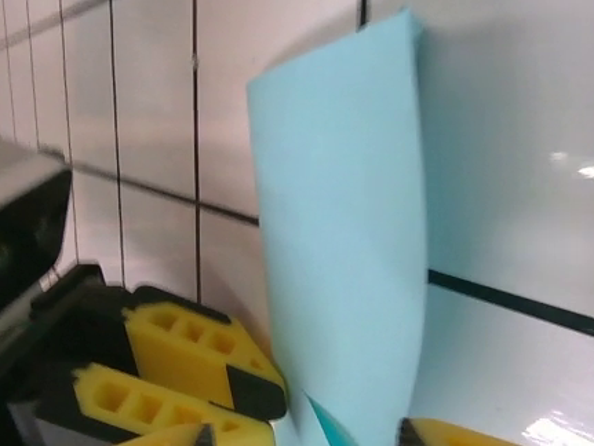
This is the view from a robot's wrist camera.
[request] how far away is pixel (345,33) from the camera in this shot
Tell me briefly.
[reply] Close to 15.7 cm.
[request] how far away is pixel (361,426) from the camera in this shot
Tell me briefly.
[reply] Close to 16.3 cm.
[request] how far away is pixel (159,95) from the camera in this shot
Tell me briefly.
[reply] Close to 26.1 cm.
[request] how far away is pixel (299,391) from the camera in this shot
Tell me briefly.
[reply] Close to 18.5 cm.
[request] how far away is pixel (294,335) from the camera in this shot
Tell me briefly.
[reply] Close to 18.8 cm.
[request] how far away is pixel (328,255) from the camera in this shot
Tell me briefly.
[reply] Close to 16.9 cm.
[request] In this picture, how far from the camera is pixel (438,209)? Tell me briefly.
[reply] Its depth is about 13.6 cm.
